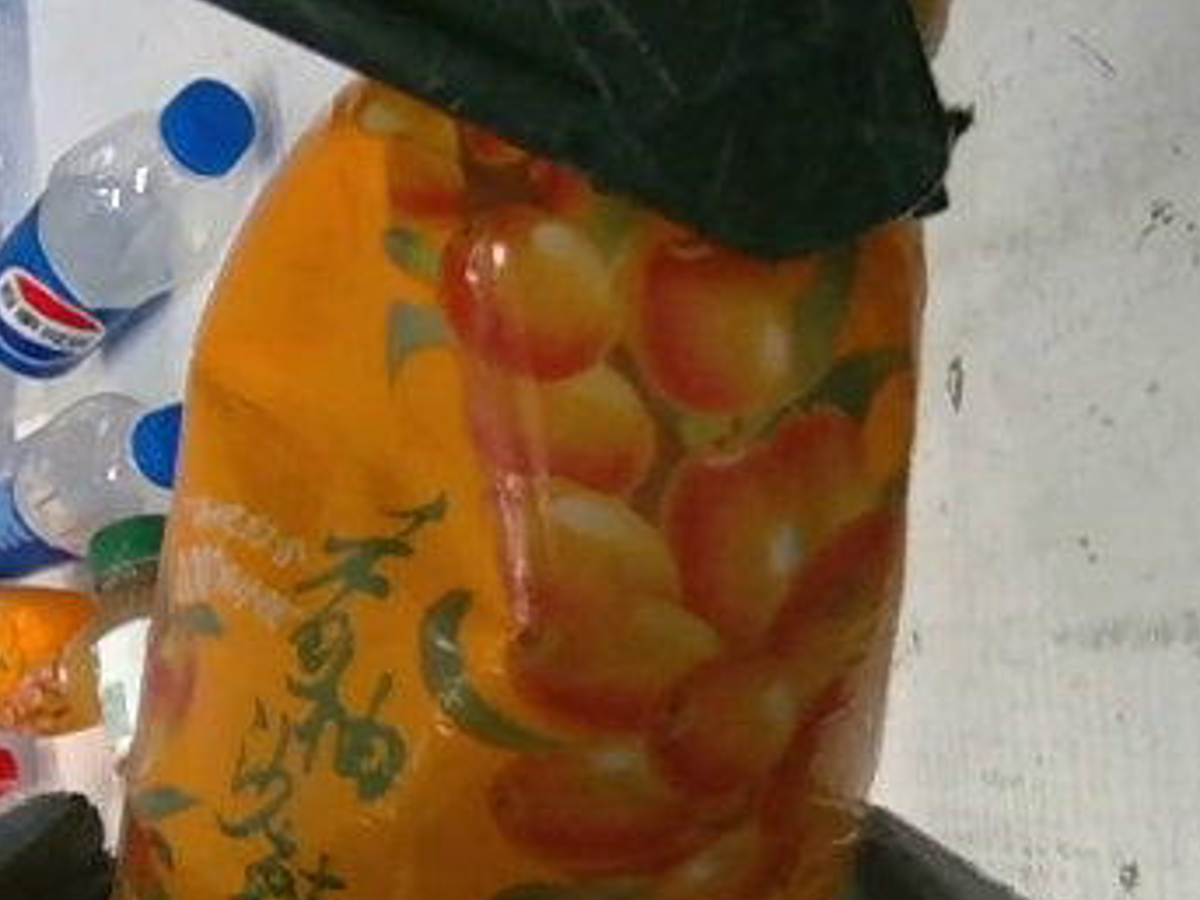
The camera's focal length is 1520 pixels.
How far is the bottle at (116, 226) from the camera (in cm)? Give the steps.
Physical size ≈ 5.9 cm
Edge pixels: (63, 159), (165, 289)
Size in pixels = √((165 - 63)² + (289 - 159)²) = 165 px
Distance = focal length × physical size / size in pixels = 1520 × 5.9 / 165 = 54.4 cm
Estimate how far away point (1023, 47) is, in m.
0.312
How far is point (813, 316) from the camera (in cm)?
9.0
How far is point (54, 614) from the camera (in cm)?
61.8
